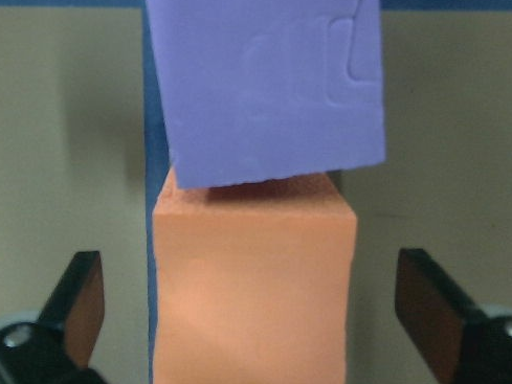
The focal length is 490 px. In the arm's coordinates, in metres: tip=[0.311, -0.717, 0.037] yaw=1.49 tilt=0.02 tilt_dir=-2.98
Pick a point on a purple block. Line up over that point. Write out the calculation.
Purple block: at (264, 27)
Where the gripper would land: (248, 260)
Gap right in the picture ~ 0.003 m
Gap up in the picture ~ 0.073 m
Picture right, in the arm's axes = (cos(yaw), sin(yaw)) = (cos(1.49), sin(1.49)) = (0.081, 0.997)
Picture up, in the arm's axes = (-sin(yaw), cos(yaw)) = (-0.997, 0.081)
Move = gap right * picture right + gap up * picture up = 0.003 * (0.081, 0.997) + 0.073 * (-0.997, 0.081) = (-0.073, 0.009) m
Target = tip + move = (0.311, -0.717) + (-0.073, 0.009) = (0.238, -0.708) m
Length of the move = sqrt((-0.073)**2 + 0.009**2) = 0.074 m
Lined up already (within 0.02 m)? 0.074 >= 0.02, so no
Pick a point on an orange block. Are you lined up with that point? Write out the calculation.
Orange block: at (254, 255)
Where the gripper would land: (248, 260)
Gap right in the picture ~ 0.001 m
Gap up in the picture ~ 0.011 m
Picture right, in the arm's axes = (cos(yaw), sin(yaw)) = (cos(1.49), sin(1.49)) = (0.081, 0.997)
Picture up, in the arm's axes = (-sin(yaw), cos(yaw)) = (-0.997, 0.081)
Move = gap right * picture right + gap up * picture up = 0.001 * (0.081, 0.997) + 0.011 * (-0.997, 0.081) = (-0.011, 0.002) m
Target = tip + move = (0.311, -0.717) + (-0.011, 0.002) = (0.300, -0.715) m
Length of the move = sqrt((-0.011)**2 + 0.002**2) = 0.011 m
Lined up (within 0.02 m)? 0.011 < 0.02, so yes
